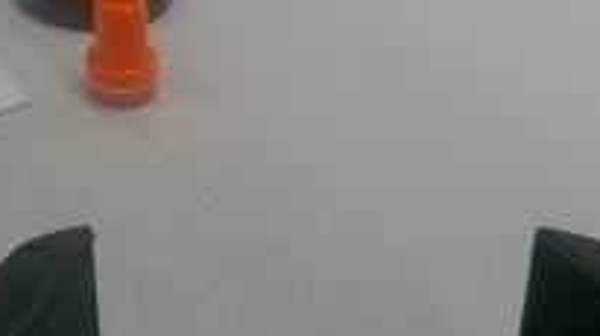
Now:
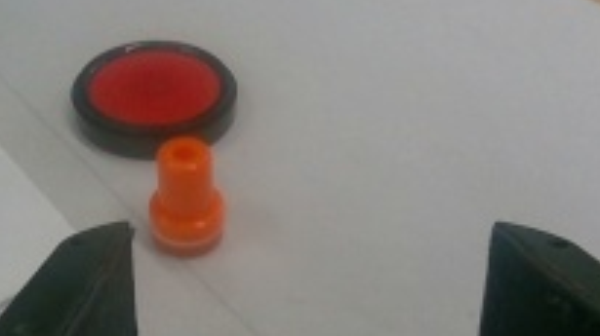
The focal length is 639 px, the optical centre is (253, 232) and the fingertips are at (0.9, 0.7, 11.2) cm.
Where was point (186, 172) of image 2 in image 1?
[121, 13]
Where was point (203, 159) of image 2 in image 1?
[138, 6]
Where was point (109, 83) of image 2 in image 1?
out of view
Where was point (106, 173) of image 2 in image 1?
[46, 40]
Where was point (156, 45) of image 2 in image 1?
out of view
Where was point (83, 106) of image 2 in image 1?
out of view
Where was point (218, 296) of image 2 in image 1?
[150, 139]
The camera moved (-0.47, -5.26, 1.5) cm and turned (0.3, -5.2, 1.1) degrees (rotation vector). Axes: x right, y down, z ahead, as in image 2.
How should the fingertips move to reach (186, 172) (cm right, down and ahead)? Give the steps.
Match in image 1: (121, 13)
Lens distortion: small
With the camera's turn undone = (121, 13) rotated by (-0.3, 5.2, -1.1) degrees = (177, 22)
Disparity in y = 22 - 172 = -150 px
Pixels from centre = 22 - 232 = -210 px
Depth = (focal length * move down - pixels from centre * move ahead) / disparity = (639 * (-5.26) - (-210) * 1.5) / (-150) = (-3361.14 - (-315)) / (-150) = -3046.14 / (-150) = 20.3 cm
Right of the camera = (x - centre x) * depth / focal length = (186 - 253) * 20.3 / 639 = -2.1 cm
Down from the camera = (y - centre y) * depth / focal length = (172 - 232) * 20.3 / 639 = -1.9 cm
From the fingertips = (right, down, depth) - fingertips = (-2.1, -1.9, 20.3) - (0.9, 0.7, 11.2) = (-3.0, -2.6, 9.1) cm
Between the fingers? no
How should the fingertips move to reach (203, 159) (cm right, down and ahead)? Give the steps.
Match in image 1: (138, 6)
Lens distortion: small
With the camera's turn undone = (138, 6) rotated by (-0.3, 5.2, -1.1) degrees = (193, 14)
Disparity in y = 14 - 159 = -145 px
Pixels from centre = 14 - 232 = -218 px
Depth = (focal length * move down - pixels from centre * move ahead) / disparity = (639 * (-5.26) - (-218) * 1.5) / (-145) = (-3361.14 - (-327)) / (-145) = -3034.14 / (-145) = 20.9 cm
Right of the camera = (x - centre x) * depth / focal length = (203 - 253) * 20.9 / 639 = -1.6 cm
Down from the camera = (y - centre y) * depth / focal length = (159 - 232) * 20.9 / 639 = -2.4 cm
From the fingertips = (right, down, depth) - fingertips = (-1.6, -2.4, 20.9) - (0.9, 0.7, 11.2) = (-2.5, -3.1, 9.7) cm
Between the fingers? no
